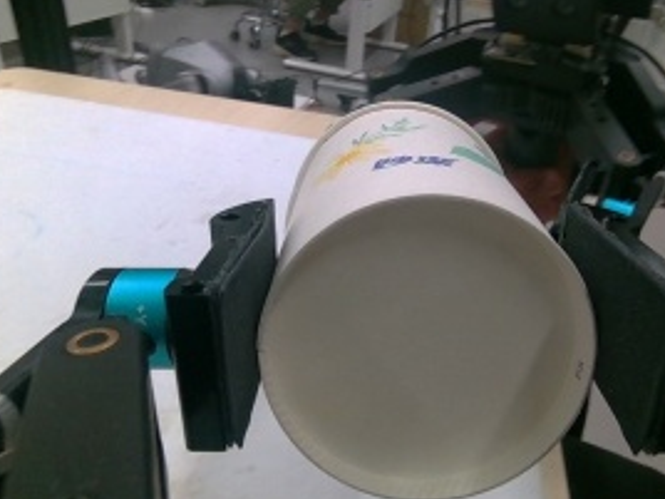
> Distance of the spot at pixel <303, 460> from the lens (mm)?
231 mm
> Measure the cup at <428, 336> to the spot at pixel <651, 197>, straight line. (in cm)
12.5 cm
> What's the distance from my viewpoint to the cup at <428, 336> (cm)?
8.5 cm
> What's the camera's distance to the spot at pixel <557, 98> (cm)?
20.5 cm
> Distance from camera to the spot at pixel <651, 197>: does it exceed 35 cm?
no
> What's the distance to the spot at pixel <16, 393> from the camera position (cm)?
7.1 cm
